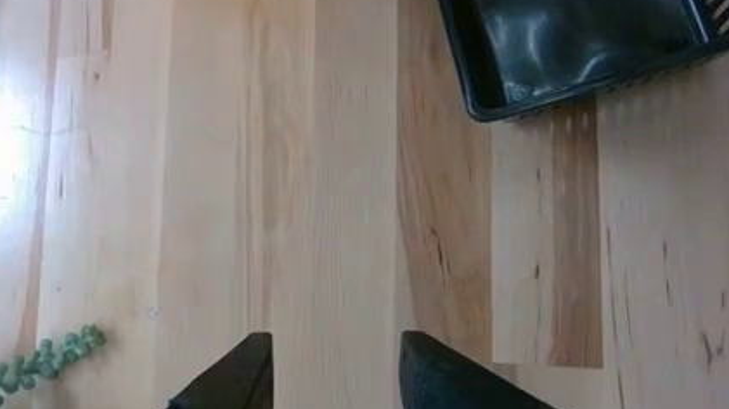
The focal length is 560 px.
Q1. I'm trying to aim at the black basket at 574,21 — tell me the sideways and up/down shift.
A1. right by 117 mm; up by 72 mm

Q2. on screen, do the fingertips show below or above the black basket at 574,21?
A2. below

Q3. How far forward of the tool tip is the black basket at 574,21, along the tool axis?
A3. 178 mm

